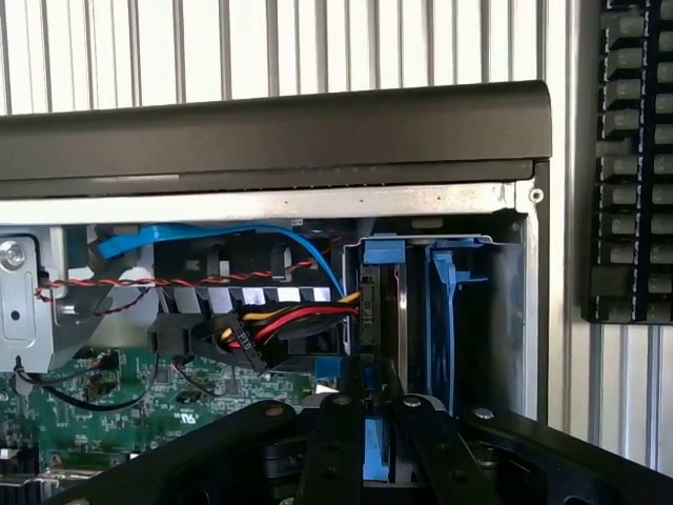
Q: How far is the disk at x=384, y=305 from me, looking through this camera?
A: 17.3 cm
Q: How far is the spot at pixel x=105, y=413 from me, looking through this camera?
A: 34.4 cm
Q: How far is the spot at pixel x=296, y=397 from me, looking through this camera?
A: 32.0 cm
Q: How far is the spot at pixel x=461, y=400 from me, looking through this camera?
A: 20.7 cm
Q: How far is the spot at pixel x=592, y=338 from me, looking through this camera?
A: 30.8 cm
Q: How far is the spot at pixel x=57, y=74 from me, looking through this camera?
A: 35.5 cm
